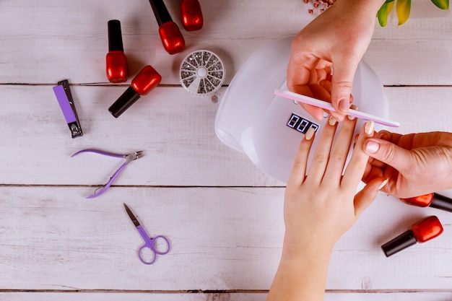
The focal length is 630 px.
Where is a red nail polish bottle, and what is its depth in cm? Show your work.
Location: (414, 235)
Endpoints: (383, 251), (440, 222)
Size in the image = √((440 - 383)² + (251 - 222)²) = 64 px
Real size ≈ 9.1 cm
Distance = focal length · real size / size in the image = 630 · 9.1 / 64 = 89.6 cm
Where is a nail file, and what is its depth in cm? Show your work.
Location: (332, 109)
Endpoints: (274, 90), (398, 125)
Size in the image = √((398 - 274)² + (125 - 90)²) = 129 px
Real size ≈ 15.2 cm
Distance = focal length · real size / size in the image = 630 · 15.2 / 129 = 74.2 cm
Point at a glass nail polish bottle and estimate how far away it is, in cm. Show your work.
Location: (115, 54)
Endpoints: (113, 20), (118, 82)
Size in the image = √((118 - 113)² + (82 - 20)²) = 62 px
Real size ≈ 8.9 cm
Distance = focal length · real size / size in the image = 630 · 8.9 / 62 = 90.4 cm
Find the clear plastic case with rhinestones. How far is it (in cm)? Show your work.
Location: (202, 72)
Endpoints: (179, 75), (224, 69)
Size in the image = √((224 - 179)² + (75 - 69)²) = 45 px
Real size ≈ 6.6 cm
Distance = focal length · real size / size in the image = 630 · 6.6 / 45 = 92.4 cm
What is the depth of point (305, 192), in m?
0.79
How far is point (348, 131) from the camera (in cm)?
78.2
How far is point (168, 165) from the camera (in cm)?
93.1
